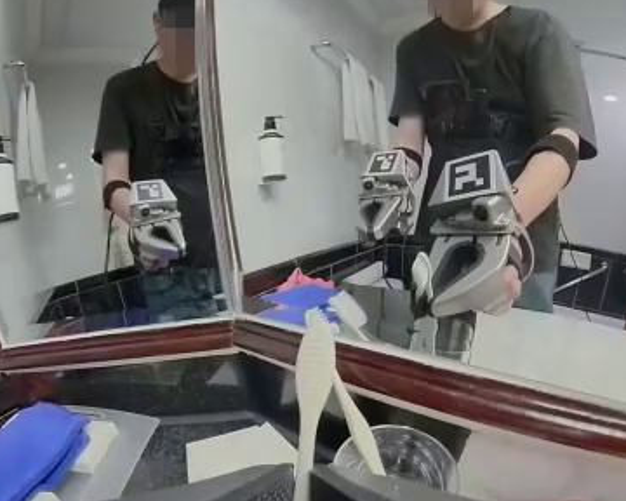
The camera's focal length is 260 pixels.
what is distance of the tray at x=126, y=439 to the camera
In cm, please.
18.8 cm

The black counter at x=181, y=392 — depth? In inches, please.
10.2 in

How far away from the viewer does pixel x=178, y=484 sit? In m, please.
0.170 m

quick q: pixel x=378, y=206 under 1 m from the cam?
Yes

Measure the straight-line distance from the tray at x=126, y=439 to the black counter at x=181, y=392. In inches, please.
3.3 in

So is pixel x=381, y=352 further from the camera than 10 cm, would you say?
Yes

